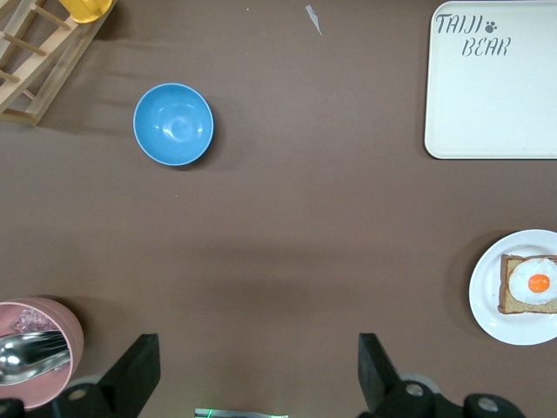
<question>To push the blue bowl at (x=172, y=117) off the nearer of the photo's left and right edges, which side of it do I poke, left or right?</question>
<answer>right</answer>
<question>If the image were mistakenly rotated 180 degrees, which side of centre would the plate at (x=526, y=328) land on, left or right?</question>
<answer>left</answer>
